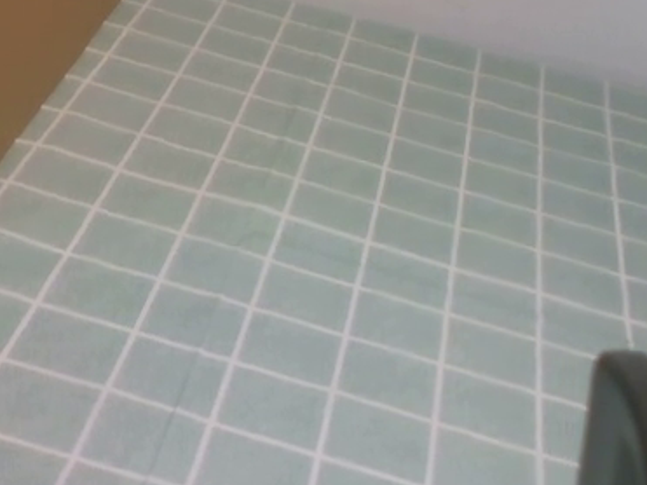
estimated depth of the surface at (x=422, y=6)	77.2 centimeters
depth at the surface at (x=478, y=178)	65.3 centimeters
the surface at (x=551, y=121) depth (from camera)	73.0 centimeters
depth of the surface at (x=504, y=178)	66.0 centimeters
camera-to-surface at (x=152, y=370) distance	46.5 centimeters
the surface at (x=149, y=321) distance from viewpoint	48.8 centimeters
distance the surface at (x=152, y=370) to the surface at (x=149, y=321)	3.1 centimeters
distance between the surface at (x=551, y=121) and the surface at (x=504, y=178)	9.4 centimeters
